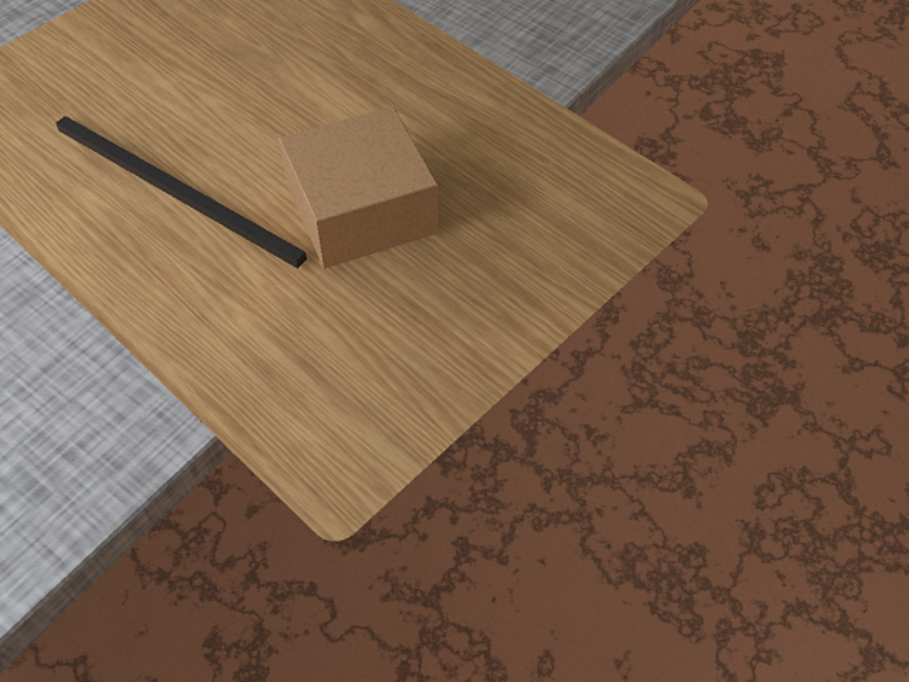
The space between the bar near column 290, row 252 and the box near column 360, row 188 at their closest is 0.008 m.
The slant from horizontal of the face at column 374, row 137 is 0 degrees.
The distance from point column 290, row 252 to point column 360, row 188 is 0.071 m.
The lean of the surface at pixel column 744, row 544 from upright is 90 degrees.
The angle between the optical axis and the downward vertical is 35 degrees.
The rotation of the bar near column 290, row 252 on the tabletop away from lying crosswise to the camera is 34 degrees.
